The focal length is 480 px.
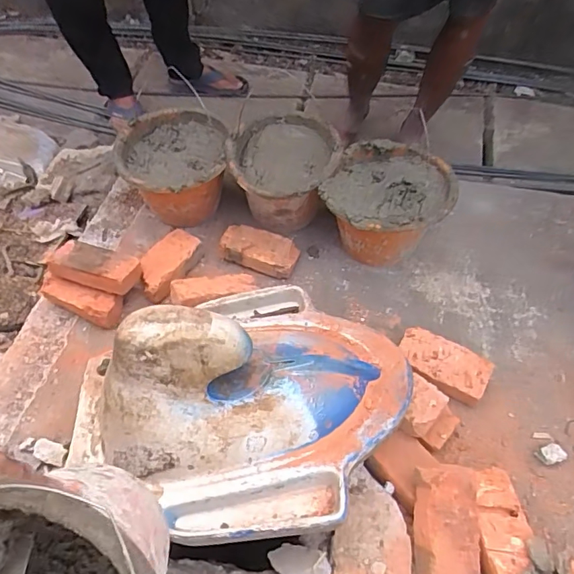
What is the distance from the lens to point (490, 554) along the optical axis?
67.1 cm

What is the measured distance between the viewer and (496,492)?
28.47 inches

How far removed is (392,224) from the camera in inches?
34.91

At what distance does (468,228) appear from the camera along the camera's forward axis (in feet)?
3.658

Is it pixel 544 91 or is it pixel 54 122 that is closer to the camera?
pixel 54 122

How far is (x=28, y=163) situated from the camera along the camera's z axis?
4.217ft

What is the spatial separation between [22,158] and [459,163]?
1294 millimetres

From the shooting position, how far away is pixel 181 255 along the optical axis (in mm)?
1010

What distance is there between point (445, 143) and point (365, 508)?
127.3cm

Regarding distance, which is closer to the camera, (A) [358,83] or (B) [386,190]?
(B) [386,190]

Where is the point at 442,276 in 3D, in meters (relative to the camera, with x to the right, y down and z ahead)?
(0.336, -0.023, 1.043)

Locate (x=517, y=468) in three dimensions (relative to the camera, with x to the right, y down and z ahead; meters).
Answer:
(0.381, 0.300, 0.795)

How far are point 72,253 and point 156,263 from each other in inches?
6.30

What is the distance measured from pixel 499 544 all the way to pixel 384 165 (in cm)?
71.4

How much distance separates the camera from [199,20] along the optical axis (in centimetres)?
205.3

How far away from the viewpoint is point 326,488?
0.647 m

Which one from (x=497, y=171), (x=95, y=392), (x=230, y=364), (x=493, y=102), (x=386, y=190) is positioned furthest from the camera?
(x=493, y=102)

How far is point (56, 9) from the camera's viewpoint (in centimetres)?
125.4

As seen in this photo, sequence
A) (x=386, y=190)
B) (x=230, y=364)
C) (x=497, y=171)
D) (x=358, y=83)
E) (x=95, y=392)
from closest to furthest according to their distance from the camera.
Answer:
(x=230, y=364) → (x=95, y=392) → (x=386, y=190) → (x=358, y=83) → (x=497, y=171)

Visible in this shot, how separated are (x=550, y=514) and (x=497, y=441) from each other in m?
0.126

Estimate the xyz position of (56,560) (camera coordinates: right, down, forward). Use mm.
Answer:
(-209, 248, 436)

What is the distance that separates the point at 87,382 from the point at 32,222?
22.81 inches
